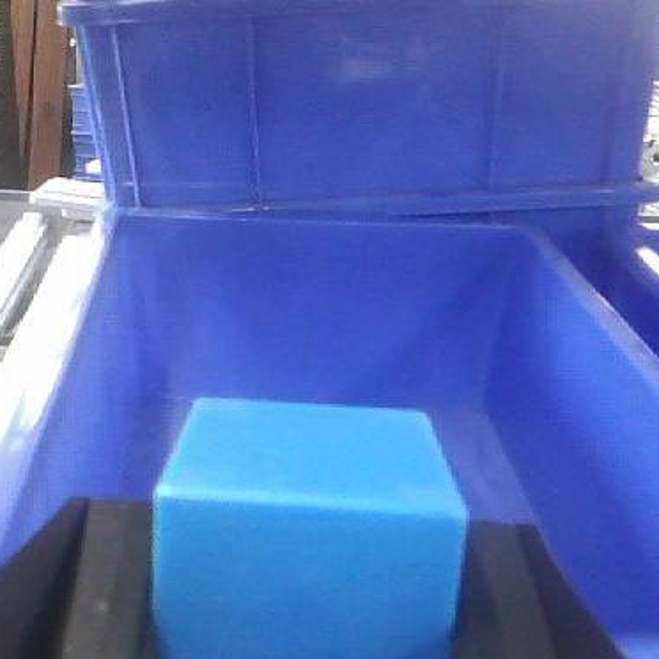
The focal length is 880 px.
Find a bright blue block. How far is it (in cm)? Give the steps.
Pixel: (312, 521)
Edge pixels: (155, 574), (456, 592)
Size in the image = sqrt((456 - 155)^2 + (592 - 574)^2) = 302 px
Actual size: about 3.4 cm
Distance from the camera = focal length * actual size / size in the image = 880 * 3.4 / 302 = 9.9 cm
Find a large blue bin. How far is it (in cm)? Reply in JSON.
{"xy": [470, 326], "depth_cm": 70.2}
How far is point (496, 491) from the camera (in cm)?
63.0
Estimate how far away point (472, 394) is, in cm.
72.5
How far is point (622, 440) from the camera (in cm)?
47.5
